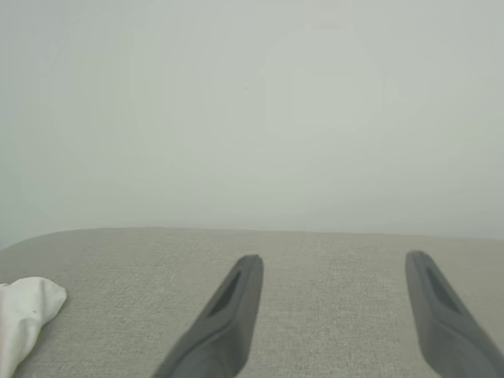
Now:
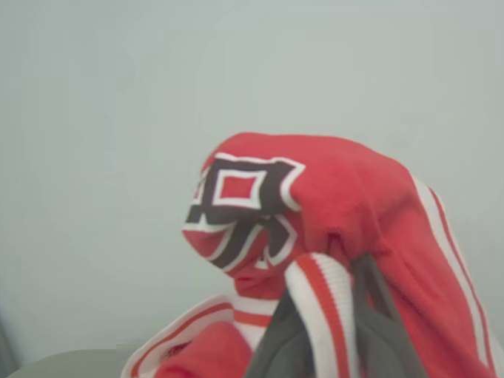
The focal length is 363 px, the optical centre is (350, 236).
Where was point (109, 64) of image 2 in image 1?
out of view
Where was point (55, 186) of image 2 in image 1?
[15, 95]
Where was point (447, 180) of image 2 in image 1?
[376, 60]
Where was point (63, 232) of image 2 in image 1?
[29, 140]
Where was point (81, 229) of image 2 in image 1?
[46, 135]
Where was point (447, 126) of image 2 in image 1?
[371, 8]
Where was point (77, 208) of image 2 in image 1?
[40, 115]
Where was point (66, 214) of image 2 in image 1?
[30, 122]
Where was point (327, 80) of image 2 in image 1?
out of view
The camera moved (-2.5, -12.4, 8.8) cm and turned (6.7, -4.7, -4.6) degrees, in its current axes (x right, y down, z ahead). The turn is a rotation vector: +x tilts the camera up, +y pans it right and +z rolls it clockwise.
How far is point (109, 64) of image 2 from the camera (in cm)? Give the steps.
Match in image 1: out of view, so can't triangulate
Depth by eye ~ 46.9 cm
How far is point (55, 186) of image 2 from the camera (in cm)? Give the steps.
Match in image 1: (15, 95)
Lens distortion: too large to triangulate
Depth by eye ~ 53.2 cm
